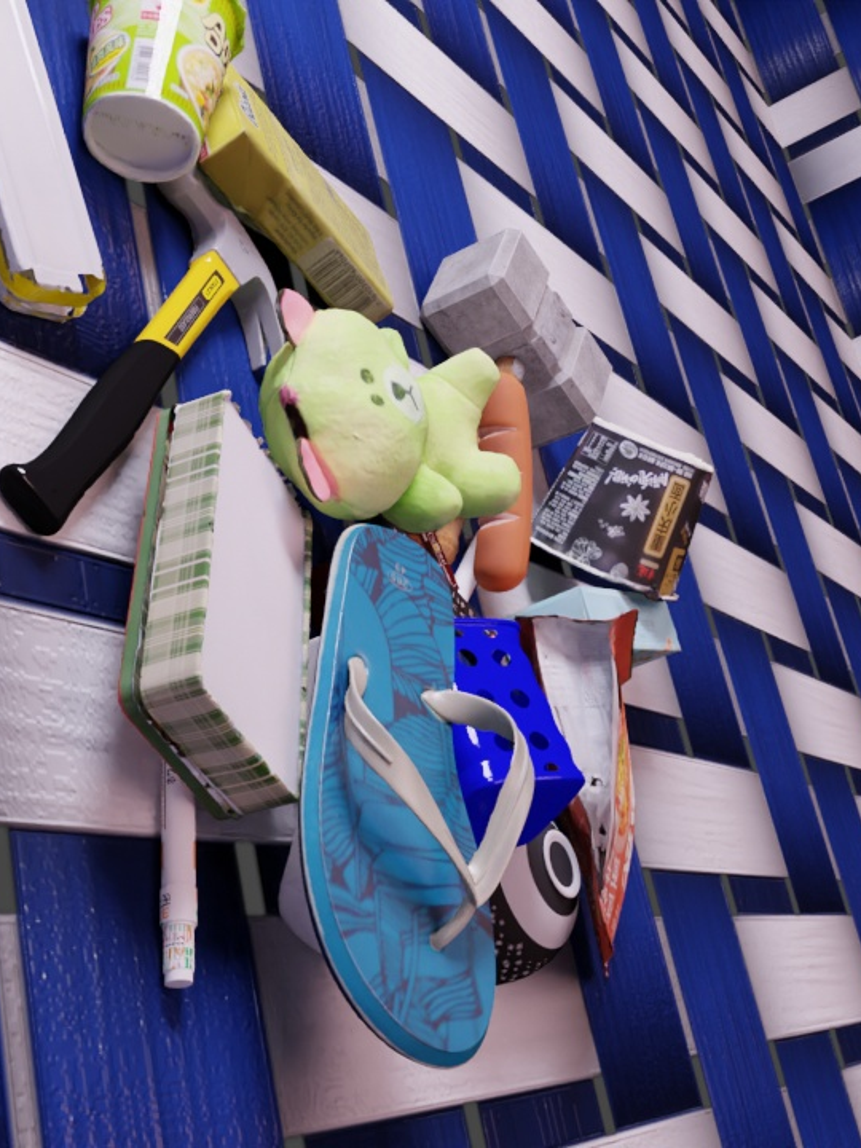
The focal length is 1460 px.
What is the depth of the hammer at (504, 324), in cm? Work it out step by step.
Edges: (455, 251), (577, 432)
True size across the line of sight ≈ 17.0 cm
Apparent size = sqrt((577 - 455)^2 + (432 - 251)^2) = 218 px
Distance = focal length * true size / apparent size = 1460 * 17.0 / 218 = 113.9 cm
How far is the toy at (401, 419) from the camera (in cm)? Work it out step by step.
Edges: (259, 387), (496, 387)
True size across the line of sight ≈ 14.4 cm
Apparent size = 496 - 259 = 237 px
Distance = focal length * true size / apparent size = 1460 * 14.4 / 237 = 88.7 cm
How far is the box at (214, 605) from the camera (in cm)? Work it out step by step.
Edges: (227, 393), (208, 808)
True size across the line of sight ≈ 21.1 cm
Apparent size = sqrt((227 - 208)^2 + (808 - 393)^2) = 415 px
Distance = focal length * true size / apparent size = 1460 * 21.1 / 415 = 74.2 cm
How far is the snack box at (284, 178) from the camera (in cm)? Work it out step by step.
Edges: (212, 112), (381, 319)
True size across the line of sight ≈ 18.1 cm
Apparent size = sqrt((381 - 212)^2 + (319 - 112)^2) = 267 px
Distance = focal length * true size / apparent size = 1460 * 18.1 / 267 = 99.0 cm
